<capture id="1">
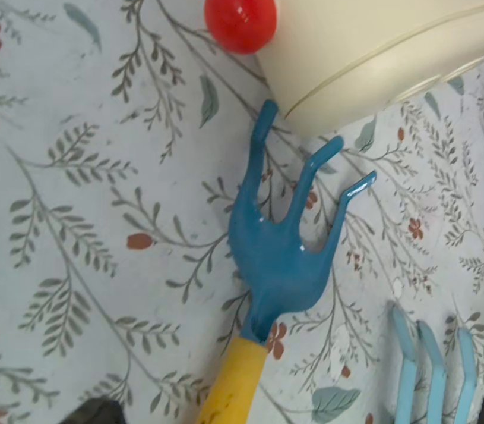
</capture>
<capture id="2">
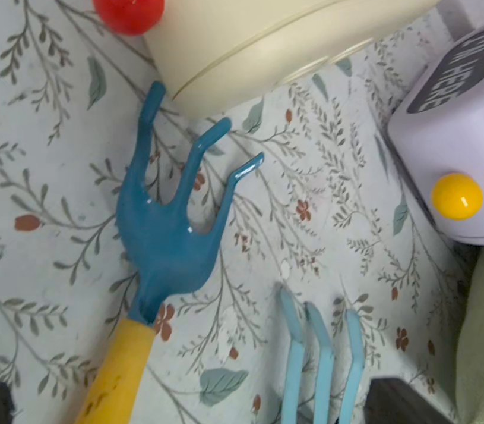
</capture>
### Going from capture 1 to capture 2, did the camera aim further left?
no

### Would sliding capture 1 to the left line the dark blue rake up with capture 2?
yes

